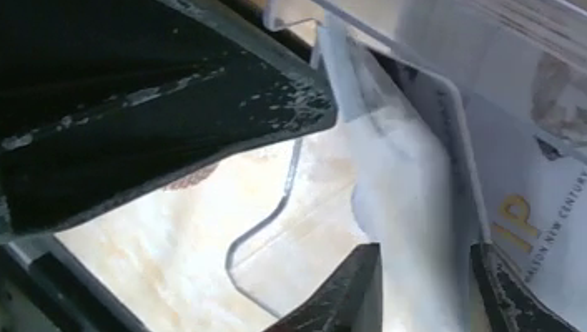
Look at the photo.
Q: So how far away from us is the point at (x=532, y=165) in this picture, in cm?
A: The distance between the lens and the point at (x=532, y=165) is 15.4 centimeters.
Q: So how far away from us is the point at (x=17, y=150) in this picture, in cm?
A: The distance between the lens and the point at (x=17, y=150) is 14.9 centimeters.
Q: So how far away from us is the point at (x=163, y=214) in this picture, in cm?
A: The distance between the lens and the point at (x=163, y=214) is 33.7 centimeters.
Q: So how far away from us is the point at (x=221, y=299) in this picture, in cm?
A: The distance between the lens and the point at (x=221, y=299) is 33.6 centimeters.
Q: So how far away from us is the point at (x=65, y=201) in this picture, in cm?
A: The distance between the lens and the point at (x=65, y=201) is 15.9 centimeters.
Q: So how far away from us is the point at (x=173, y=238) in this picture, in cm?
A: The distance between the lens and the point at (x=173, y=238) is 34.0 centimeters.
